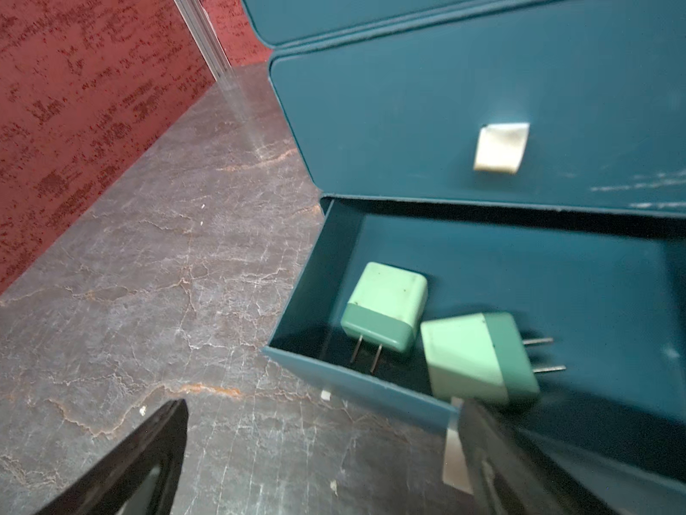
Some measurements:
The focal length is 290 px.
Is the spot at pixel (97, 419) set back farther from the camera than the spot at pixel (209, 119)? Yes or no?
no
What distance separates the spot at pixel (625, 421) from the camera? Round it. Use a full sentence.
The spot at pixel (625, 421) has a depth from the camera of 15cm.
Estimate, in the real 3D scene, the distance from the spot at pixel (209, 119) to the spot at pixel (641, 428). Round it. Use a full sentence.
The spot at pixel (641, 428) lies at a distance from the spot at pixel (209, 119) of about 58cm.
